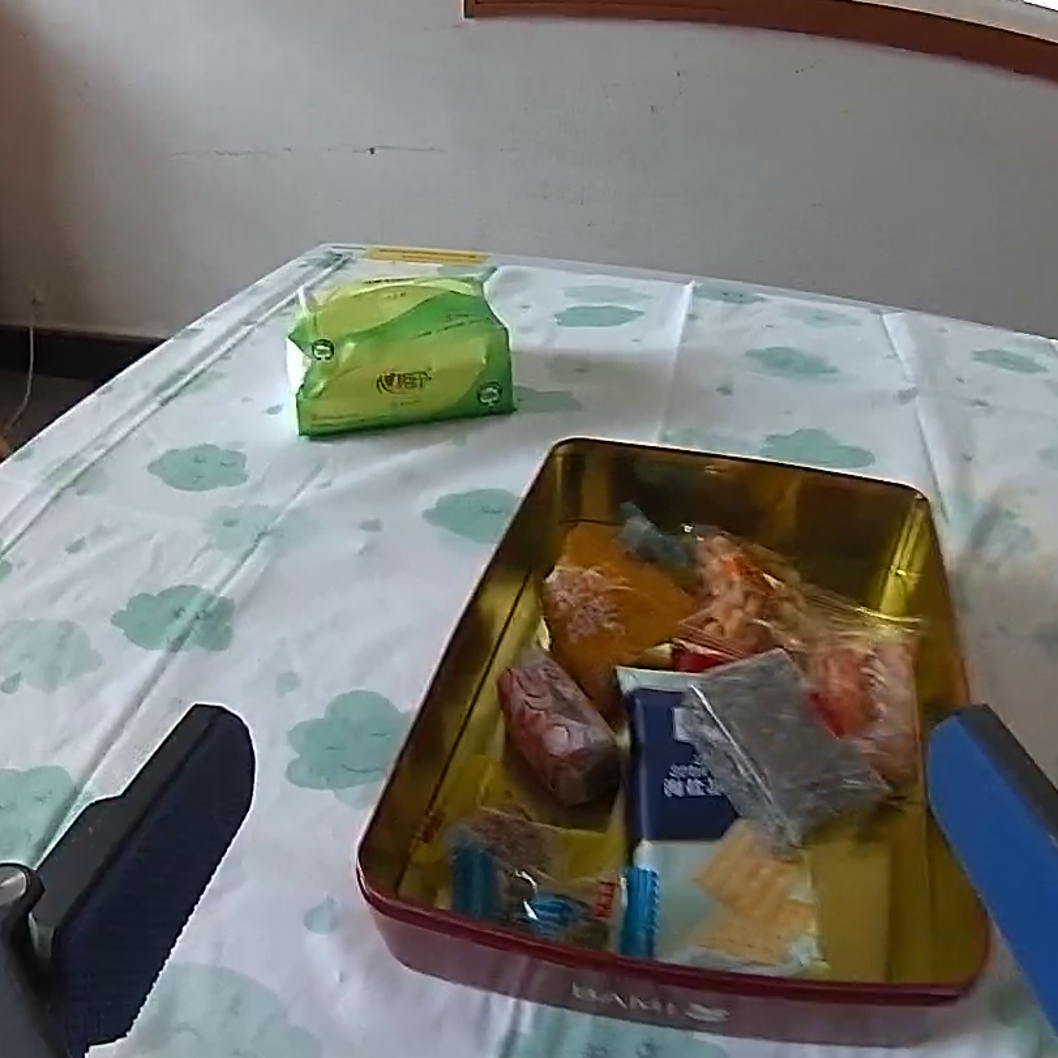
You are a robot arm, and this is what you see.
The orange packet located at <609, 599> has a depth from the camera of 30.7 cm.
Measured end to end, the green tissue pack located at <402, 365> is approximately 13.6 cm.
Comparing how far the red tin located at <663, 998> and the counter located at <73, 638> are from the camera, the farther is the counter.
The blue packet located at <663, 769> appears at a camera distance of 24.9 cm.
The camera's distance to the cracker packet located at <748, 892> comes out to 21.8 cm.
Between the green tissue pack located at <402, 365> and the dark packet located at <779, 744>, the more distant from the lens is the green tissue pack.
